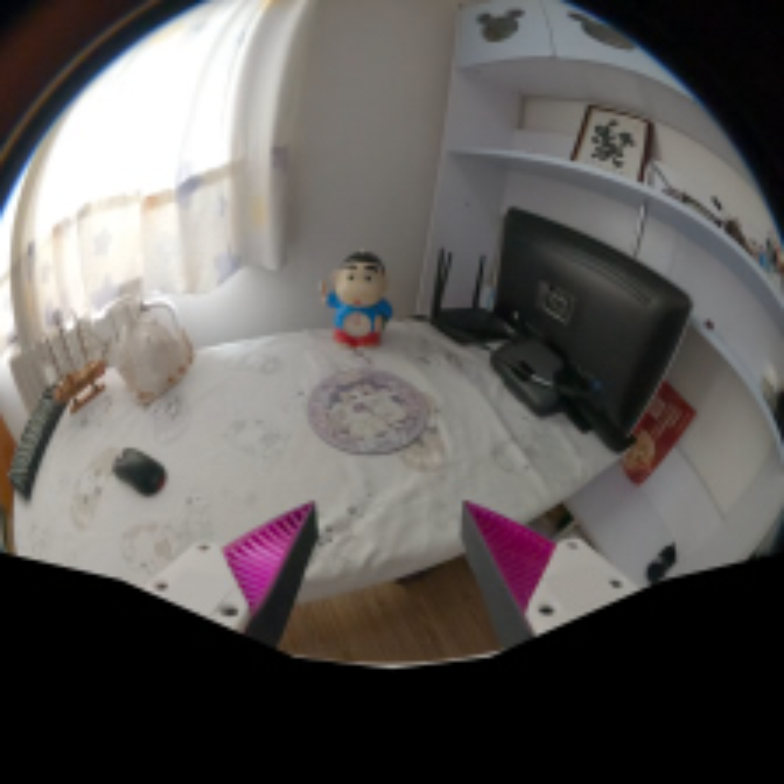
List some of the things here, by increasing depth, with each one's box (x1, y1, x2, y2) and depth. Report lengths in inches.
1. black computer monitor: [494, 206, 693, 444]; 17.5 in
2. clear glass pitcher: [112, 298, 192, 406]; 18.2 in
3. round patterned placemat: [308, 371, 430, 455]; 22.0 in
4. cartoon boy figurine: [322, 252, 392, 346]; 23.9 in

